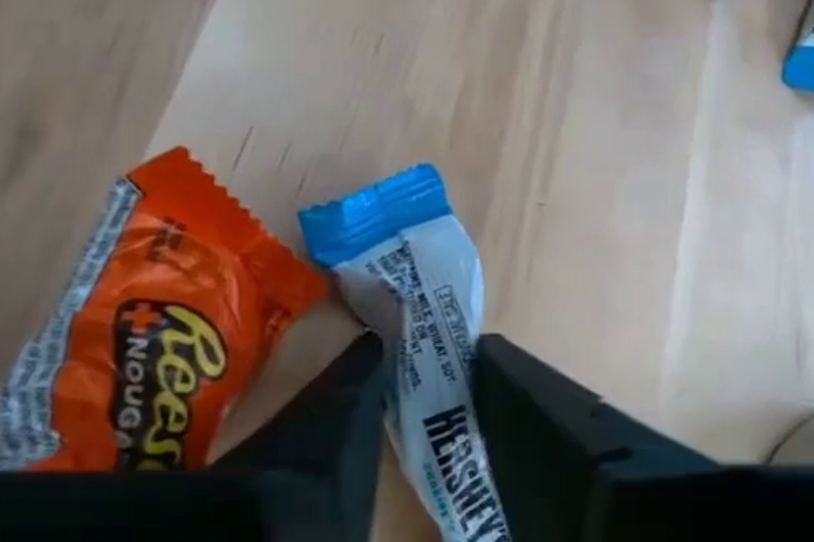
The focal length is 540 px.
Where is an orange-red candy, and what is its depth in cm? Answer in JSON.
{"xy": [150, 357], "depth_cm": 7.4}
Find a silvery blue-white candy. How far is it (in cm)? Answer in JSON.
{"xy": [415, 282], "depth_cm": 9.6}
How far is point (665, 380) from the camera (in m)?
0.137
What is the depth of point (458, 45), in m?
0.125
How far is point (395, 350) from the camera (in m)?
0.096
